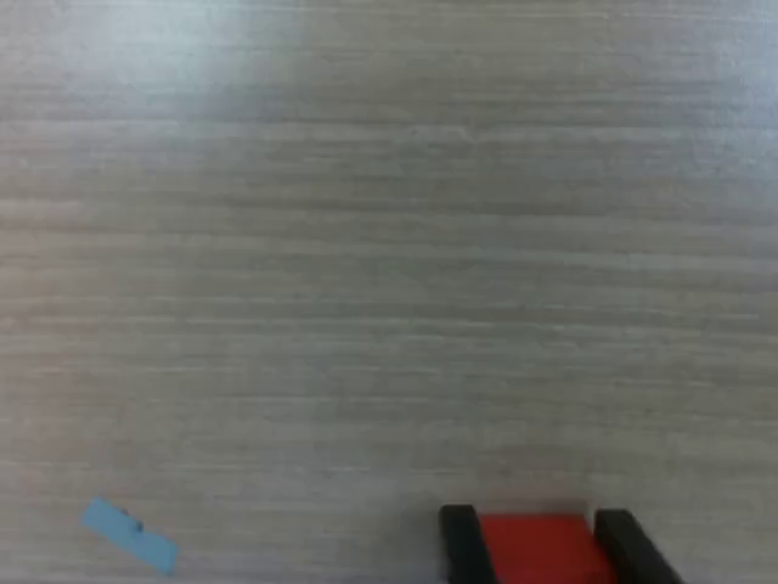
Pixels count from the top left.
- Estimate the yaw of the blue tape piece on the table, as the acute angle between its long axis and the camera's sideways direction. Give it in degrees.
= 33
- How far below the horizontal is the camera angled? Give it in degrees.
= 82
